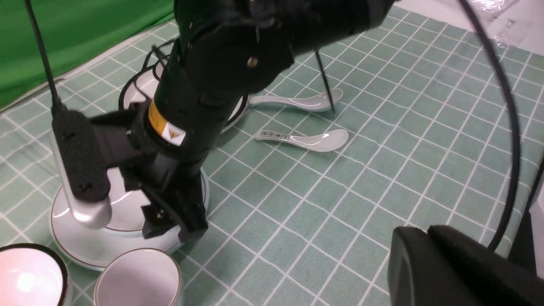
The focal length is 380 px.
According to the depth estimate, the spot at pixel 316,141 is 54.1 centimetres from the camera.
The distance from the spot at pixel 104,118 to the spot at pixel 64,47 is 42.3 centimetres.
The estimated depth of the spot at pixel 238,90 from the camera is 23.8 centimetres.
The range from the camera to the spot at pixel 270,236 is 45.0 centimetres.
